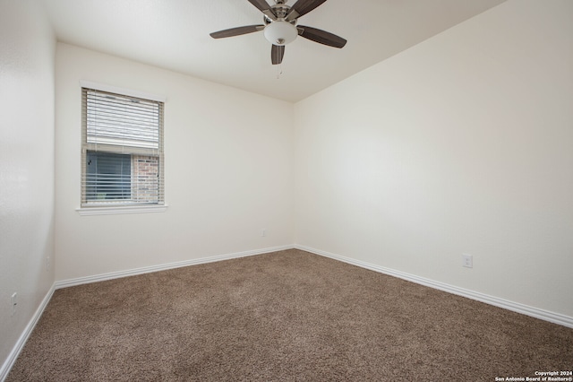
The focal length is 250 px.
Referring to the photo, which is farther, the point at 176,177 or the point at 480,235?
the point at 176,177

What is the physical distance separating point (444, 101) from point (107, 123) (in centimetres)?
362

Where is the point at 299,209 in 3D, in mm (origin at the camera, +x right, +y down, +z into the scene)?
(222, 313, 4332)

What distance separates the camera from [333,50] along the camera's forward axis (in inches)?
110

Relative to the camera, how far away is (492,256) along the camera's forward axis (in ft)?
7.22

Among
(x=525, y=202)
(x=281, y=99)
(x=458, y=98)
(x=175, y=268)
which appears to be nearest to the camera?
(x=525, y=202)

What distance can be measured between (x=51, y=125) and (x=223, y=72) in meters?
1.89

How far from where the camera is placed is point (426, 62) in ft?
8.61

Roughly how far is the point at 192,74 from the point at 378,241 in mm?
3212

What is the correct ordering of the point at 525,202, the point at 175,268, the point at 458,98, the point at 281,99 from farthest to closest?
1. the point at 281,99
2. the point at 175,268
3. the point at 458,98
4. the point at 525,202

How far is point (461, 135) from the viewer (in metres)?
2.38

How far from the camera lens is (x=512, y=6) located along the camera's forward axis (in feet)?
6.76

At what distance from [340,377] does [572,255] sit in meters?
1.93

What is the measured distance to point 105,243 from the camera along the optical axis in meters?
2.83

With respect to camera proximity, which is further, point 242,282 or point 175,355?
point 242,282

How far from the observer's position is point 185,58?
295cm

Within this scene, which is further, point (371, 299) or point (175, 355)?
point (371, 299)

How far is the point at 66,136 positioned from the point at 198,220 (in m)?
1.66

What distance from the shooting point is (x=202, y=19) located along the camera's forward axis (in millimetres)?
2283

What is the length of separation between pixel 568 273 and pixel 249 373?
2.34 meters

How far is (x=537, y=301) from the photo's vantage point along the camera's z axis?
1975 mm

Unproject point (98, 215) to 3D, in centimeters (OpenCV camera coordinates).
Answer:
(-207, 27, 280)

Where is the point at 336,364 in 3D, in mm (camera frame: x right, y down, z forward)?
(281, 979, 1434)
